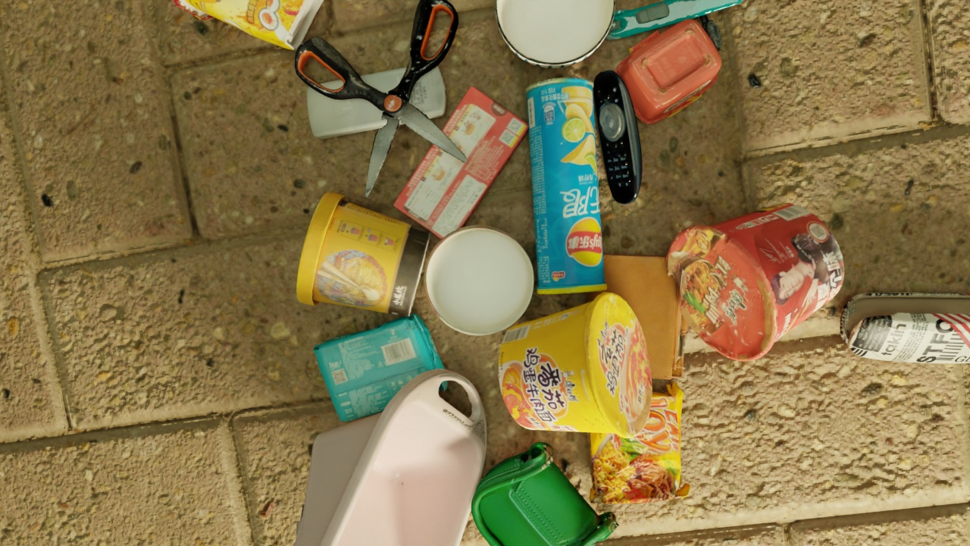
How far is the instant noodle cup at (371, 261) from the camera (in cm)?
72.3
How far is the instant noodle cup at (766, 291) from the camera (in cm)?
66.7
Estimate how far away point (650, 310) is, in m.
0.724
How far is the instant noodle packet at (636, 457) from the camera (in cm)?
74.7
